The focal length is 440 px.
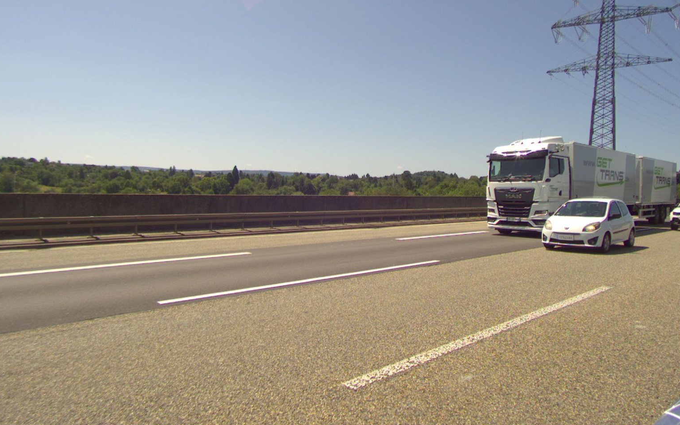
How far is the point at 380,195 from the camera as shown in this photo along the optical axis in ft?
77.3

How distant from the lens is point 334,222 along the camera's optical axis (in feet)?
69.4

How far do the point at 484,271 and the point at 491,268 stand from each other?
1.33 feet

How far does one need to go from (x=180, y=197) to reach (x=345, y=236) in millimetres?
6225

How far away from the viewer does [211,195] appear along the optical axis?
1693 cm

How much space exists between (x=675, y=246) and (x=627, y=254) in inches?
143

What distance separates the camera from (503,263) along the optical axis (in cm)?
988

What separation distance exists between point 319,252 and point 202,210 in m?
6.93

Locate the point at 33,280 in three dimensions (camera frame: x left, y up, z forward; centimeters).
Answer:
(536, -114, 758)

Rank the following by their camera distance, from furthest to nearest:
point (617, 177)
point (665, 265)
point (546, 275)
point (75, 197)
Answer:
point (617, 177) → point (75, 197) → point (665, 265) → point (546, 275)

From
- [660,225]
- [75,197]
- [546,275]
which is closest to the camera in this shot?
[546,275]

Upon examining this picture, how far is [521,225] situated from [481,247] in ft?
15.4

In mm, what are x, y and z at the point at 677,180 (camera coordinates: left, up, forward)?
(-20858, 1937, 28050)

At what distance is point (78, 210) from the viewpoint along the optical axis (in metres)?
13.9

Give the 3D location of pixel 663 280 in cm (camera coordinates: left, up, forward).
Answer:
(-569, -114, 806)

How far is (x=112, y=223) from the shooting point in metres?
13.5

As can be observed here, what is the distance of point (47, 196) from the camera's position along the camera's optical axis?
43.5ft

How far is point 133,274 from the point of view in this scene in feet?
26.9

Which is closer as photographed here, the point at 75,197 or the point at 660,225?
the point at 75,197

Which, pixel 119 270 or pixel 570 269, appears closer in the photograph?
pixel 119 270

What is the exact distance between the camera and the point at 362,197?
2252 centimetres

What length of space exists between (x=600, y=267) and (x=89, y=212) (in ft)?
47.2

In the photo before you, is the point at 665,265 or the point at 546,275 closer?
the point at 546,275
